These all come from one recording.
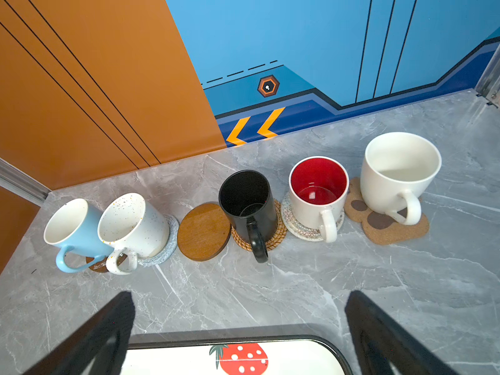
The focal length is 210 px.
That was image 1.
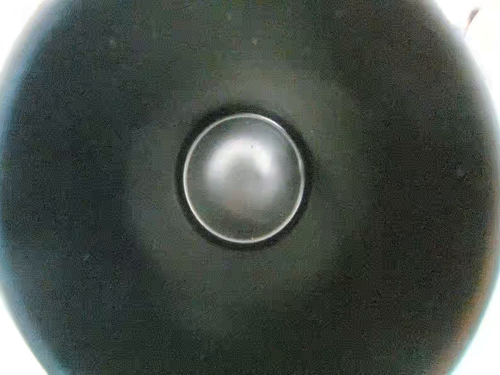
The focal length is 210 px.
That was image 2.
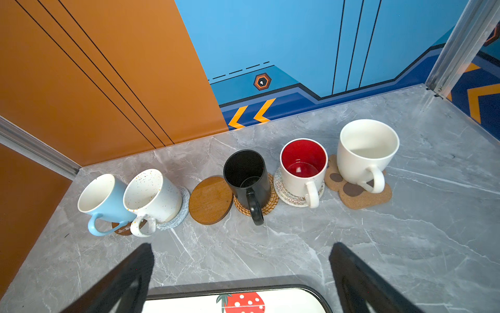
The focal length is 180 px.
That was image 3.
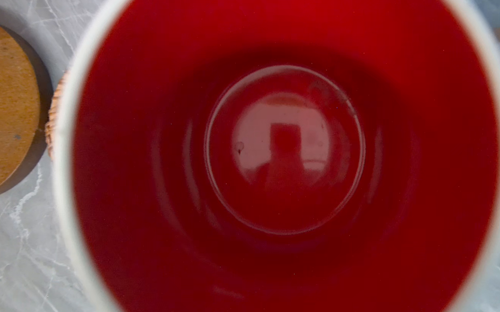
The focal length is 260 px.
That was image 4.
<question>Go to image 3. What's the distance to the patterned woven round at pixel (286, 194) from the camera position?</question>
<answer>The patterned woven round at pixel (286, 194) sits about 372 mm away.</answer>
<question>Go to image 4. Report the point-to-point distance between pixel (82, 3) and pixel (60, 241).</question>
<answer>Estimated: 143 mm.</answer>
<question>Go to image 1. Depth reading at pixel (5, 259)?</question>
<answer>546 mm.</answer>
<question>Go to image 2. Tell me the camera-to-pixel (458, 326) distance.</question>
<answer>About 64 mm.</answer>
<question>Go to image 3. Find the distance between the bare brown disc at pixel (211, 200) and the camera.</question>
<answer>Roughly 412 mm.</answer>
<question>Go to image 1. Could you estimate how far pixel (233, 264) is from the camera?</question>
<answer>Its depth is about 369 mm.</answer>
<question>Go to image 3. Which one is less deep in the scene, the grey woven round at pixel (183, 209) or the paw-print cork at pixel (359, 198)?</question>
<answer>The paw-print cork is closer to the camera.</answer>
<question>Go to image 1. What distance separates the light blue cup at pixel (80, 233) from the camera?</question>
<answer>Maybe 349 mm.</answer>
